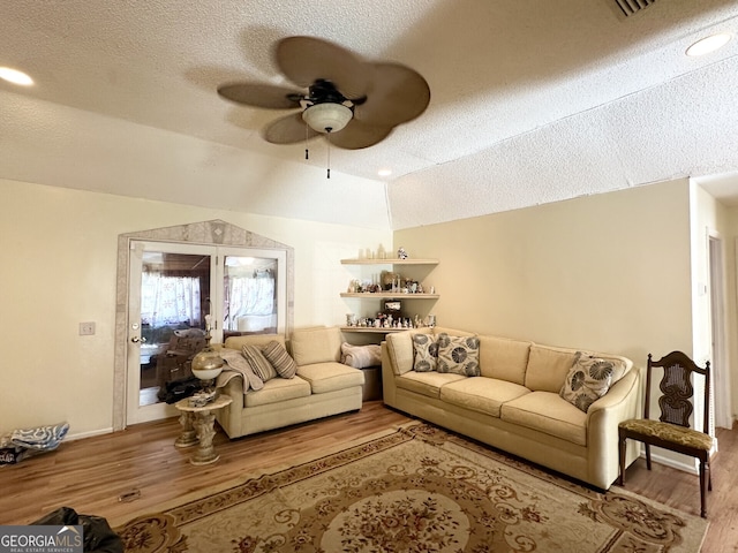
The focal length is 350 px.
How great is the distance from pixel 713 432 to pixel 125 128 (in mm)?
5701

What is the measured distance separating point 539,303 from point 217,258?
151 inches

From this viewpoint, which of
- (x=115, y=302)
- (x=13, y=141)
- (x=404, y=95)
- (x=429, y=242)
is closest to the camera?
(x=404, y=95)

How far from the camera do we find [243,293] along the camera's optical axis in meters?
4.50

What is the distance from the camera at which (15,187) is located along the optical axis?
3219 mm

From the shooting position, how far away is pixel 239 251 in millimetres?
4465

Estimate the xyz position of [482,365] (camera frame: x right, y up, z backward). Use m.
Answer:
(1.31, -1.03, -4.02)

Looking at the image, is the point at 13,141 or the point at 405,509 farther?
the point at 13,141

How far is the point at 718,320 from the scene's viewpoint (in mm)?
3750

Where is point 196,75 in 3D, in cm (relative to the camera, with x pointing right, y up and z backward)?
(-109, 127, -220)

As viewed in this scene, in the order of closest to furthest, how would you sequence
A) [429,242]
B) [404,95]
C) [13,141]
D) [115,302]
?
[404,95] < [13,141] < [115,302] < [429,242]

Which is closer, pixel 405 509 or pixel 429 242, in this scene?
pixel 405 509

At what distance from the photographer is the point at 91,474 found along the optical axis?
2.83 metres

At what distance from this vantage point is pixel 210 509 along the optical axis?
236cm

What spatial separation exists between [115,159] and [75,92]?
0.90 metres

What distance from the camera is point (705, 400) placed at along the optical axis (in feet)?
8.68

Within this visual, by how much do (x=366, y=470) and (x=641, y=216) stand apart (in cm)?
331

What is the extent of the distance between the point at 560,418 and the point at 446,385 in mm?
1137

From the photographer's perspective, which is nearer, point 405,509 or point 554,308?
point 405,509

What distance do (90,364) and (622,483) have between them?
4899mm

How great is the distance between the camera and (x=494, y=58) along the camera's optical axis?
6.66 feet

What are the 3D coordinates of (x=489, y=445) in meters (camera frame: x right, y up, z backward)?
(1.14, -1.60, -3.30)

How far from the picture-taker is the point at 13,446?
118 inches
